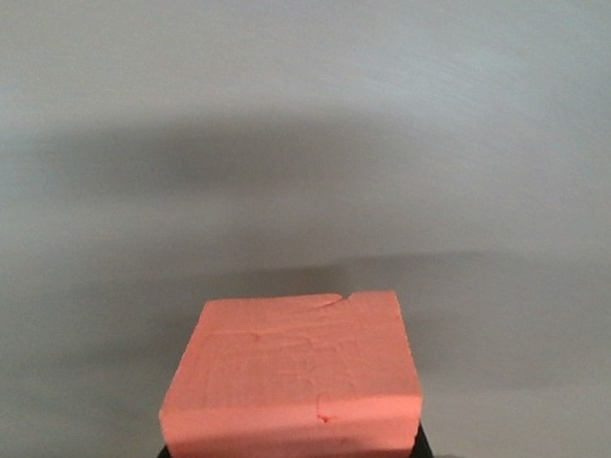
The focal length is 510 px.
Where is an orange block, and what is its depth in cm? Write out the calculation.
Location: (291, 410)
Edge pixels: (162, 424), (417, 424)
Span in the image = 417 - 162 = 255 px
Real span ≈ 5.9 cm
Distance = focal length × real span / span in the image = 510 × 5.9 / 255 = 11.8 cm
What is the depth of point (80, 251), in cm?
21.2
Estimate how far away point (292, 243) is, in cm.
21.0
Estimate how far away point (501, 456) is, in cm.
23.4
